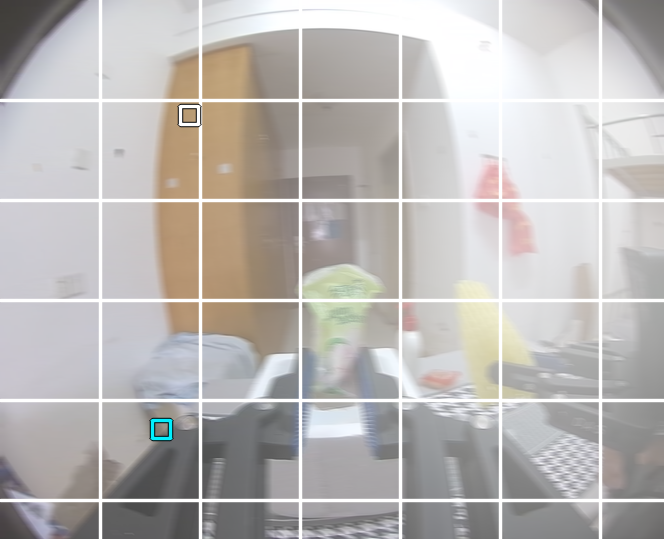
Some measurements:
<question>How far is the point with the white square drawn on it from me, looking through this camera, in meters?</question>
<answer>1.14 m</answer>
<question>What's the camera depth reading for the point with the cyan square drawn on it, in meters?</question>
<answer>0.96 m</answer>
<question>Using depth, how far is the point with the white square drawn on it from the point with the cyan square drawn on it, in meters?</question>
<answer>1.84 m</answer>
